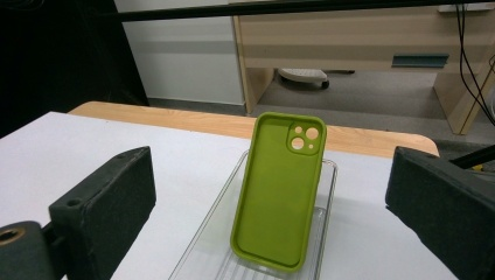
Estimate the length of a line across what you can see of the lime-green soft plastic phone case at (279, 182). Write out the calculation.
Physical span ~ 15.3 cm
Edge pixels: (264, 264), (292, 115)
Apparent span = sqrt((292 - 264)**2 + (264 - 115)**2) = 152 px
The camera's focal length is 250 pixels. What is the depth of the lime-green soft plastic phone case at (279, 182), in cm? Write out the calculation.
Distance = focal length * physical span / apparent span = 250 * 15.3 / 152 = 25.2 cm
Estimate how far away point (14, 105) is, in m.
1.149
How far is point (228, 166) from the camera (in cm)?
38.0
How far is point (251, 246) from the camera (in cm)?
25.7
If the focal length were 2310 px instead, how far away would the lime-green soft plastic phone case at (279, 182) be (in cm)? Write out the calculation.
Distance = focal length * physical span / apparent span = 2310 * 15.3 / 152 = 232.5 cm
